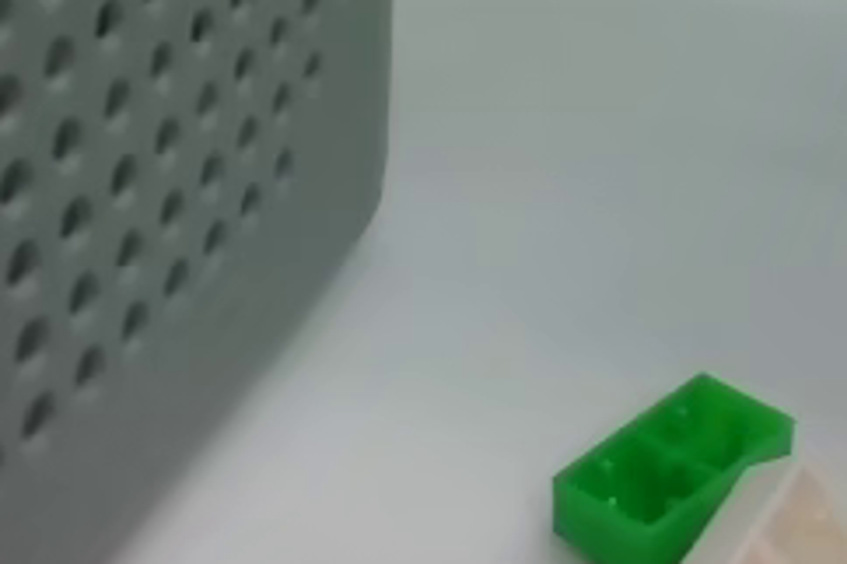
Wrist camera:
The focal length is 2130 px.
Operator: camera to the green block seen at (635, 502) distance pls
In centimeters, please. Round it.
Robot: about 28 centimeters
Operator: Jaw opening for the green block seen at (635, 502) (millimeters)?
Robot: about 17 millimeters
